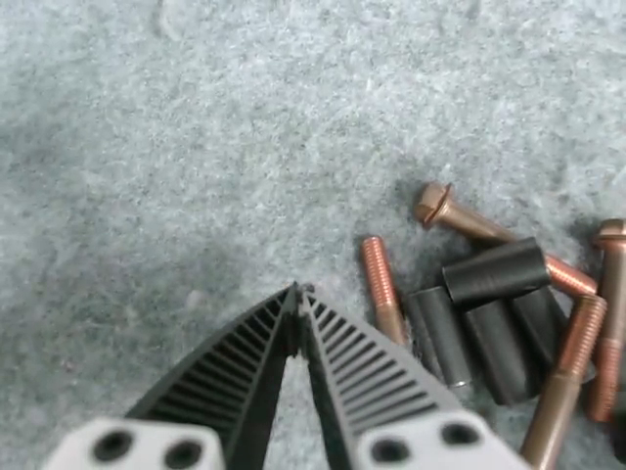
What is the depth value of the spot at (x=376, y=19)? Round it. The camera is separated from the spot at (x=376, y=19) by 20 cm.
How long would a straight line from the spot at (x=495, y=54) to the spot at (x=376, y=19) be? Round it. A straight line from the spot at (x=495, y=54) to the spot at (x=376, y=19) would be 6 cm long.
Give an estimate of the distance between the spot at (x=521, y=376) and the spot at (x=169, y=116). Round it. The spot at (x=521, y=376) and the spot at (x=169, y=116) are 17 cm apart.
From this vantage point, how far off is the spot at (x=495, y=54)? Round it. The picture puts the spot at (x=495, y=54) at a depth of 20 cm.
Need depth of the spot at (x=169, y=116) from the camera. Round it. The scene depth at the spot at (x=169, y=116) is 19 cm.
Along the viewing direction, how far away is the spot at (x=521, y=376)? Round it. The spot at (x=521, y=376) has a depth from the camera of 15 cm.
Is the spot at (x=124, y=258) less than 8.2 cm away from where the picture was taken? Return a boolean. false
